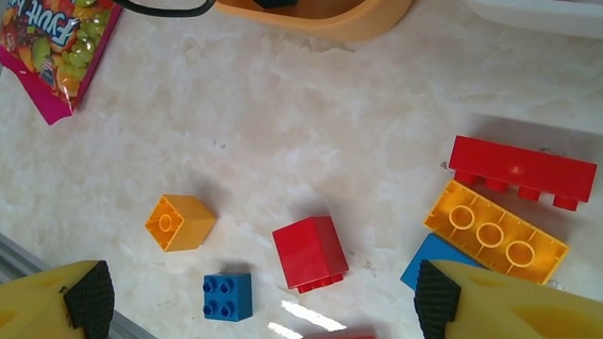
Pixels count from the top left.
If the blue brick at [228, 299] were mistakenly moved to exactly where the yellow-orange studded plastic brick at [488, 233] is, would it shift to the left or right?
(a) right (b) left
a
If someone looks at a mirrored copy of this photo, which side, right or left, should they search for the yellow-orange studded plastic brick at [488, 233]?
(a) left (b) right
a
